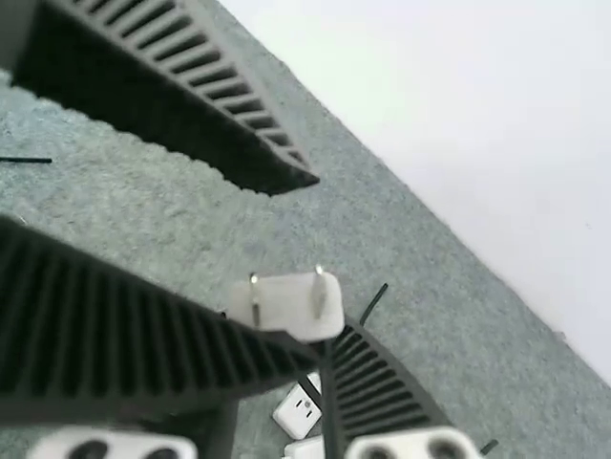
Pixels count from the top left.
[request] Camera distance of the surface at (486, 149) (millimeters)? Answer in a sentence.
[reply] The depth is 485 mm.
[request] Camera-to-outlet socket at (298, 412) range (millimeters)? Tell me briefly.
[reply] 367 mm or so.
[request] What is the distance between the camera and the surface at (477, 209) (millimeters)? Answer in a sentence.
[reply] The camera is 534 mm from the surface at (477, 209).
